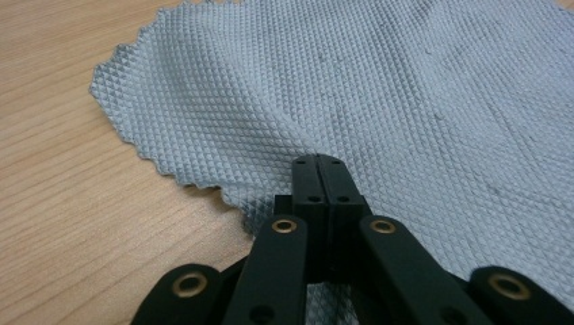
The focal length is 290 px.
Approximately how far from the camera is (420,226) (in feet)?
0.34

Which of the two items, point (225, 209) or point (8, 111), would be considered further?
point (8, 111)

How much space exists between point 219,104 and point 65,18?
0.14 metres

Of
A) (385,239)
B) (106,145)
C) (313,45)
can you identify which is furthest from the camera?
(313,45)

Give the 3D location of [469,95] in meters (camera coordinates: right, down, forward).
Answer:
(0.094, -0.035, 0.151)

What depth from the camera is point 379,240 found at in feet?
0.21

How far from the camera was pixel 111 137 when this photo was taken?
136 millimetres

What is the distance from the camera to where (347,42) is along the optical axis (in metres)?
0.17

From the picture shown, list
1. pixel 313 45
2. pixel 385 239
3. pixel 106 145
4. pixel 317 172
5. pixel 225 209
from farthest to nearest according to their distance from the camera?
pixel 313 45 → pixel 106 145 → pixel 225 209 → pixel 317 172 → pixel 385 239

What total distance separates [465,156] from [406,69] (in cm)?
5.5

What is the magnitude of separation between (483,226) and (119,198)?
5.74 inches

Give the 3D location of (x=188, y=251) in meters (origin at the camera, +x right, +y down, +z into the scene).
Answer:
(-0.040, 0.035, 0.118)

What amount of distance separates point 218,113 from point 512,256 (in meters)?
0.12

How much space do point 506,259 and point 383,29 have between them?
13.2 cm

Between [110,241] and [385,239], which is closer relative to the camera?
[385,239]

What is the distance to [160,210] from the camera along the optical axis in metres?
0.12

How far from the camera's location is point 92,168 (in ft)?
0.43

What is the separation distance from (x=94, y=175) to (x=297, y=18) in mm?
136

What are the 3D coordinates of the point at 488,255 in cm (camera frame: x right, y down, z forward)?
(7.0, 3.2, 10.1)

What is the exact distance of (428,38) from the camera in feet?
0.55

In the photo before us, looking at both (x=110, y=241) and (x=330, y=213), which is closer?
(x=330, y=213)

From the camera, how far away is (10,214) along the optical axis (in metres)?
0.12

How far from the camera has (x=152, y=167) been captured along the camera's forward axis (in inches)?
4.93
